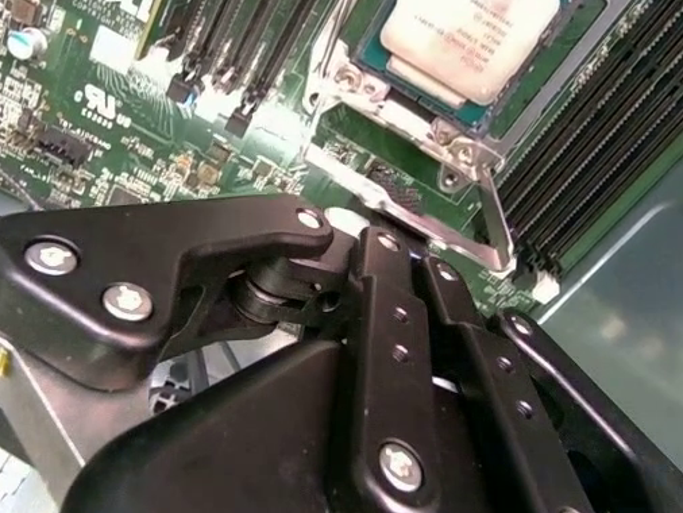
Along the viewing direction, how far away is the spot at pixel (599, 204)? 19.4cm
Please tell me the depth of the spot at pixel (85, 170) as seen from the camera. 19.9cm
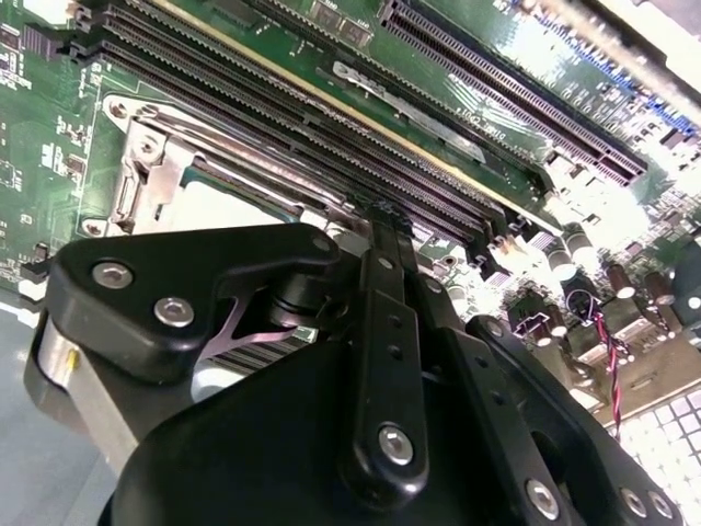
Along the viewing direction, how far away is the spot at pixel (521, 94)? 11.5cm
Please tell me the depth of the spot at pixel (537, 63) as seen from the camera. 11.9cm
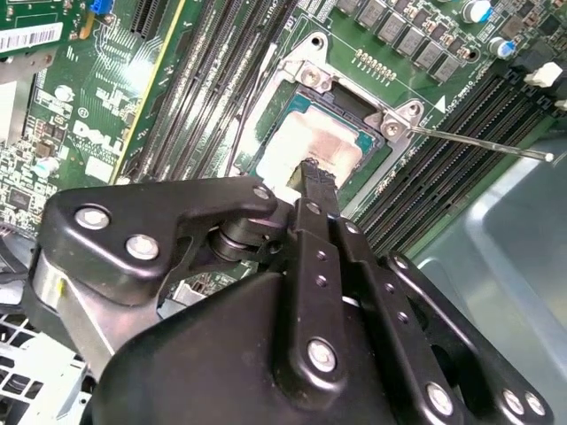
Along the viewing direction, how far away is the spot at pixel (304, 299)? 7.3cm
Please tell me the depth of the spot at pixel (89, 26) as seen from the camera. 14.8cm
